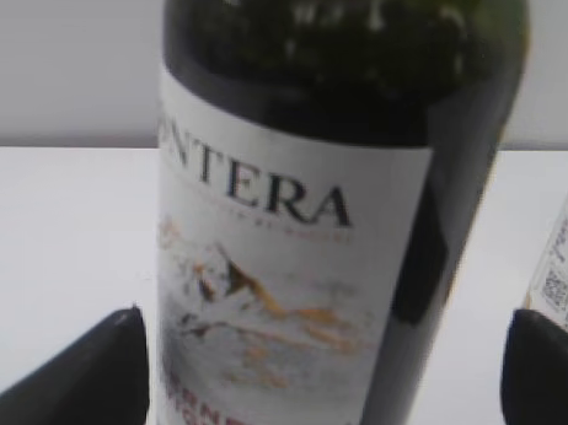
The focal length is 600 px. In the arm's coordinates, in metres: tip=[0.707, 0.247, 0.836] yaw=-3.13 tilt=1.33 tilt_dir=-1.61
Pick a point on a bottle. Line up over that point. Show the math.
Bottle: at (323, 162)
Where the gripper would land: below the picture
Gap right in the picture ≈ -0.012 m
Gap up in the picture ≈ -0.008 m (as if seen from straight overhead; perspective puts the point's pixel above the landing spot)
Picture right, in the arm's axes = (cos(yaw), sin(yaw)) = (cos(-3.13), sin(-3.13)) = (-1.000, -0.012)
Picture up, in the arm's axes = (-sin(yaw), cos(yaw)) = (0.012, -1.000)
Move = gap right · picture right + gap up · picture up = -0.012 · (-1.000, -0.012) + (-0.008) · (0.012, -1.000) = (0.012, 0.008) m
New position = tip + move = (0.707, 0.247) + (0.012, 0.008) = (0.719, 0.255) m
Distance to move = √(0.012² + 0.008²) = 0.014 m
Lined up already (within 0.02 m)? 0.014 < 0.02, so yes
